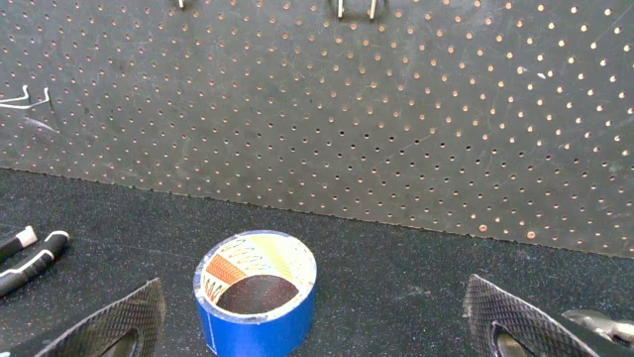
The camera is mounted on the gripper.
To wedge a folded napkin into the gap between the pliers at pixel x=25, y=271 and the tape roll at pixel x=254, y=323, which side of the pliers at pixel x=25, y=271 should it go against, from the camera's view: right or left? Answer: right
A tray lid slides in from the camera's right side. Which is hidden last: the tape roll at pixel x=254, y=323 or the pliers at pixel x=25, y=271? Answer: the pliers
